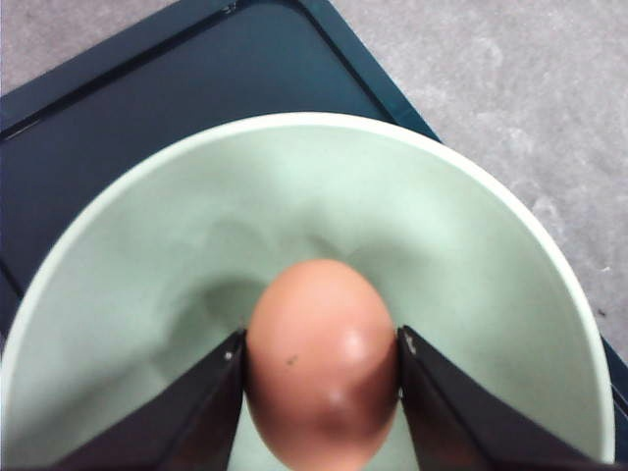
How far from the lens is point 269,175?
12.6cm

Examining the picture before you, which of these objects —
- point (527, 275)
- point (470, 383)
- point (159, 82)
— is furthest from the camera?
point (159, 82)

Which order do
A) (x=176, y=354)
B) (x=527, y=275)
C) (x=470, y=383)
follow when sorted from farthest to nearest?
(x=176, y=354), (x=527, y=275), (x=470, y=383)

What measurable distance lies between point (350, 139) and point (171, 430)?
78 millimetres

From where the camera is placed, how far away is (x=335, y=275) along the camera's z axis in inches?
4.64

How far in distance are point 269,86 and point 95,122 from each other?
66 mm

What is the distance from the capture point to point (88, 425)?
11.2 cm

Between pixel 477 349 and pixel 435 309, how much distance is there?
1.8 cm

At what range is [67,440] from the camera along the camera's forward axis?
0.347 ft

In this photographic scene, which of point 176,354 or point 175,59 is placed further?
point 175,59

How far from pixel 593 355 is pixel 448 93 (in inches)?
4.78

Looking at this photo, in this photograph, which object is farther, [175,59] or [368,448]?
[175,59]

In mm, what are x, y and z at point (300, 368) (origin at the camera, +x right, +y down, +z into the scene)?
(-6, 32, 106)

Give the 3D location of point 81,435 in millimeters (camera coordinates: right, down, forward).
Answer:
(-60, 49, 110)

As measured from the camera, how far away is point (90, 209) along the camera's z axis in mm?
103

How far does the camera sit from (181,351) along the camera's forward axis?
14.2 cm

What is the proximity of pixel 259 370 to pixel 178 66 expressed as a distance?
126mm

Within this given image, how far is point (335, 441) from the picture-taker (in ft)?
0.340

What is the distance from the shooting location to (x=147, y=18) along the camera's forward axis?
0.174 meters

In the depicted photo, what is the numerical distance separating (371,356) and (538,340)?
4.5 cm

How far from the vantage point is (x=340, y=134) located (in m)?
0.115

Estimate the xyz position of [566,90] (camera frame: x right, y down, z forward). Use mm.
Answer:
(104, -63, 195)

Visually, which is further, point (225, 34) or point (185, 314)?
point (225, 34)
